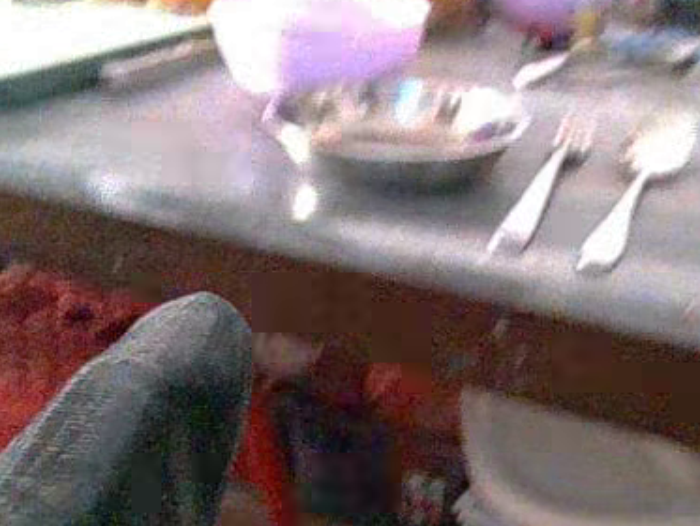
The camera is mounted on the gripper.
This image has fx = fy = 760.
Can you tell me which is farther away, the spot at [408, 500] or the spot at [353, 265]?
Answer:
The spot at [408, 500]
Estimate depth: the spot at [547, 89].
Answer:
Approximately 60.0 centimeters
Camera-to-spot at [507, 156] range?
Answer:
Approximately 44.2 centimeters
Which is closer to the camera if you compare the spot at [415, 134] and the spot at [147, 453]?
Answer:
The spot at [147, 453]
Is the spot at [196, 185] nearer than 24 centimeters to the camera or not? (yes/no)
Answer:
No
